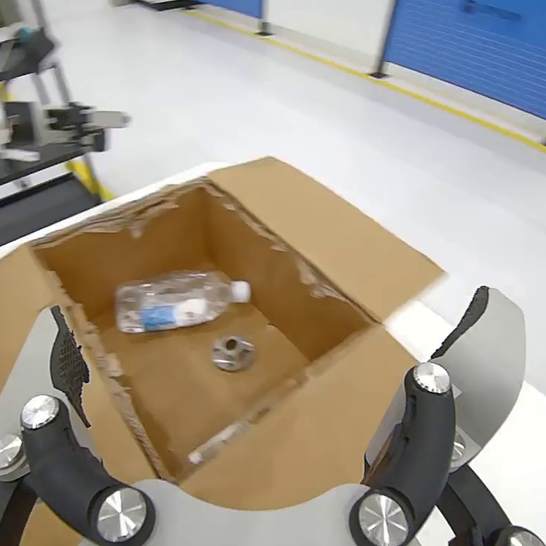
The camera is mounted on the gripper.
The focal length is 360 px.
### Does the round metal fitting seen at [233, 350] have a width larger than 100 mm?
No

### What is the depth value of the open cardboard box seen at [333, 219]? No need to be exact. Tell me briefly.
It's 439 mm away.

### How far does the camera sit from the round metal fitting seen at [233, 350]? No need to be exact. Tell me briefly.
Its depth is about 472 mm.

